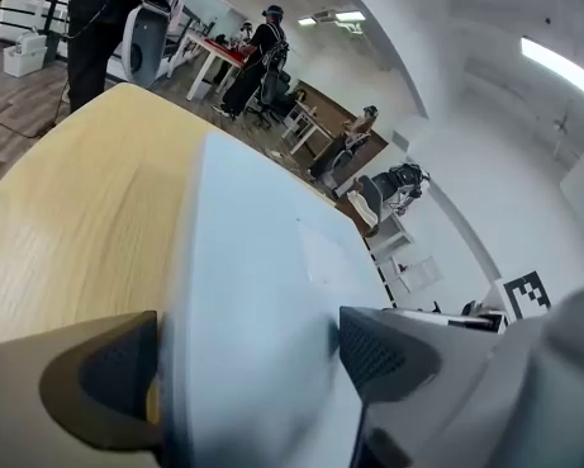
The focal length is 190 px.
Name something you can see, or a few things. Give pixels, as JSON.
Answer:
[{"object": "folder", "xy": [256, 279]}]

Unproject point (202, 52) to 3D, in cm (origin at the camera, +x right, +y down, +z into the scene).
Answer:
(-248.9, -560.2, 400.0)

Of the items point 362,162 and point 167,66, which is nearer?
point 167,66

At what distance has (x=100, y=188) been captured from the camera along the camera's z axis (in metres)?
0.102

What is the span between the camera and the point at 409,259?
9.454 feet

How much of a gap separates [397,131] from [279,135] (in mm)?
2468

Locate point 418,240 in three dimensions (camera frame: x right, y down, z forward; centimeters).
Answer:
(198.1, 11.6, 284.3)

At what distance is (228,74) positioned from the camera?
9.291ft

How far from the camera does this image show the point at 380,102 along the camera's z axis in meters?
3.857

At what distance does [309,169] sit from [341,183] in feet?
2.501

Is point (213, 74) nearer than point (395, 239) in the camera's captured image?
No

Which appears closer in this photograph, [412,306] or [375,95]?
[412,306]

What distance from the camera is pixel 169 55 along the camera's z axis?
6.238 feet

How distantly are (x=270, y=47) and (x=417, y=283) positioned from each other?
3489 millimetres

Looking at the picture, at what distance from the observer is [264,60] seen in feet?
6.275

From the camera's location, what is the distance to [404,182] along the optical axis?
2258 millimetres

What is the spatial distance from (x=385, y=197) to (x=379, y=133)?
2320 mm

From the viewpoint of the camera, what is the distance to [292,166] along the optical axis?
3208mm
